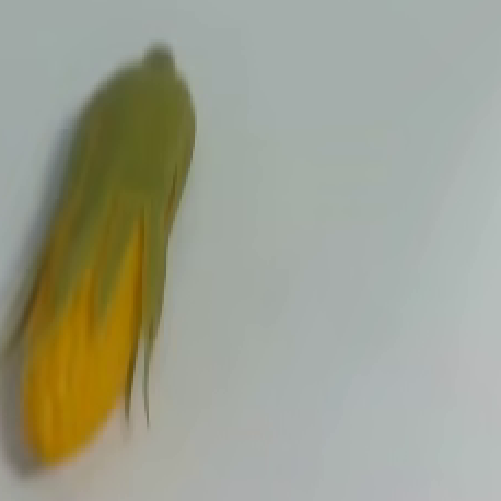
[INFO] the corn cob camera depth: 0.48m
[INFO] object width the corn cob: 0.05m
